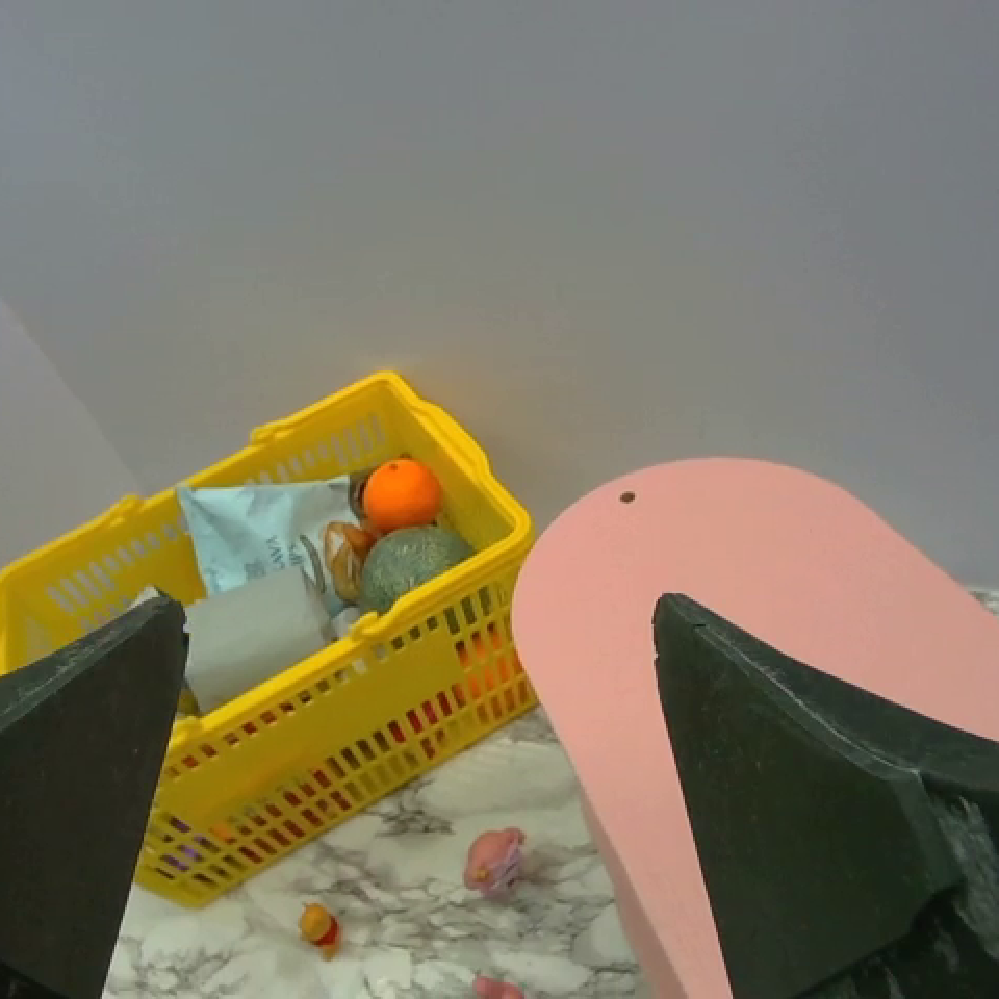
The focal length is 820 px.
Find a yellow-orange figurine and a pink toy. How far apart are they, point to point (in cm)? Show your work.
Yellow-orange figurine: pixel (321, 927), depth: about 64.9 cm
Pink toy: pixel (496, 852), depth: about 63.5 cm
Difference in the image plane: about 15.4 cm
Depth difference = 64.9 - 63.5 = 1.4 cm
Straight-line distance = sqrt(difference in the image plane^2 + depth difference^2) = sqrt(15.4^2 + 1.4^2) = 15.5 cm
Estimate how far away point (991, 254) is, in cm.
55.2
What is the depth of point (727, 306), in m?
0.65
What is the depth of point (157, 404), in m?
1.02
